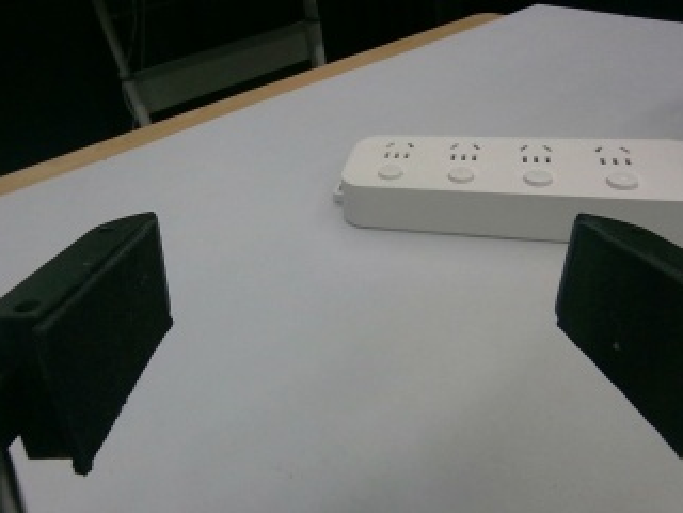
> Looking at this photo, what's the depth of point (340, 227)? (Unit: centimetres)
30.7 cm
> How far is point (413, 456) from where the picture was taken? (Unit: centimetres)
18.2 cm
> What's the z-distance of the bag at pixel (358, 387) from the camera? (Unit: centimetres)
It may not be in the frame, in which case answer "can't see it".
can't see it
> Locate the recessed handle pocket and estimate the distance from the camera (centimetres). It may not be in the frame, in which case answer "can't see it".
can't see it
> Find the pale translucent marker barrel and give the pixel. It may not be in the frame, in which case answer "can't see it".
can't see it
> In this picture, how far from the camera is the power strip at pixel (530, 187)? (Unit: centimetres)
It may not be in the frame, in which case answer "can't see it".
26.2 cm
